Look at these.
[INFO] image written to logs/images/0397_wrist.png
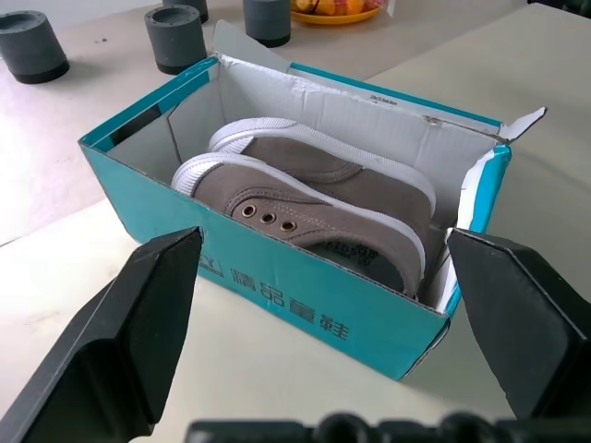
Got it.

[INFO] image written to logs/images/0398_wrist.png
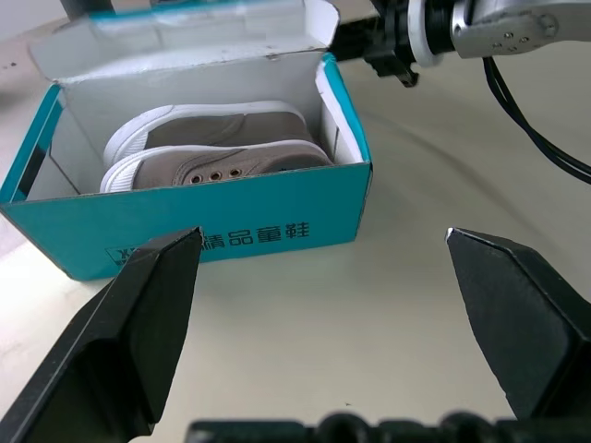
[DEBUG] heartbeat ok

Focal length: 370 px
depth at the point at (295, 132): 0.251 m.
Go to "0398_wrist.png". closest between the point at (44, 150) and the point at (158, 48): The point at (44, 150).
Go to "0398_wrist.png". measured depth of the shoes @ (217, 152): 0.221 m.
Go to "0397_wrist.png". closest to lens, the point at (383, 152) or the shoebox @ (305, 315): The shoebox @ (305, 315).
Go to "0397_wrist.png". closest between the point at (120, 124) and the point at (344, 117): The point at (120, 124).
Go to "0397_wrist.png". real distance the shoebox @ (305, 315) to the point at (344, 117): 0.141 m.
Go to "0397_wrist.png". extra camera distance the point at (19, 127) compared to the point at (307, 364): 0.156 m.
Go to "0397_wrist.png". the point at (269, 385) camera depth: 0.199 m.
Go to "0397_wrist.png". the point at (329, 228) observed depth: 0.193 m.
